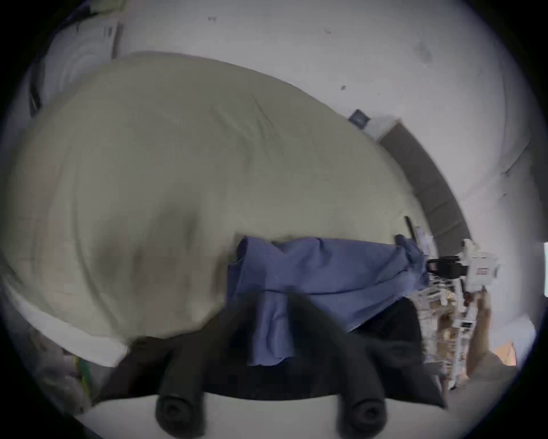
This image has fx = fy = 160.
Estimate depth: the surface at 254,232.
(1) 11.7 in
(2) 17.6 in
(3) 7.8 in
(3) 7.8 in

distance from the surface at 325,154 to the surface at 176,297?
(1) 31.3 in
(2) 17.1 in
(2) 17.1 in

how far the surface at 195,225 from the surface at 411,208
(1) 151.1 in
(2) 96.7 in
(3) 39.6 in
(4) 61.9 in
(3) 39.6 in

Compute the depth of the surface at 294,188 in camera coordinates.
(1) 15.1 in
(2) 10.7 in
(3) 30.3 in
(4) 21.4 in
(2) 10.7 in

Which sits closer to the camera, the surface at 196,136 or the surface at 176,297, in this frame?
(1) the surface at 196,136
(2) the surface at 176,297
(2) the surface at 176,297

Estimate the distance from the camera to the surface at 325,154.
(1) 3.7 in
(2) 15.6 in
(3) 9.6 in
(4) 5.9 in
(2) 15.6 in

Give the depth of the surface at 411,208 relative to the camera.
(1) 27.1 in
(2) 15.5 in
(1) 27.1 in

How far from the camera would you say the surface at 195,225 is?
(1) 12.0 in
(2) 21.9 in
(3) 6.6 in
(3) 6.6 in

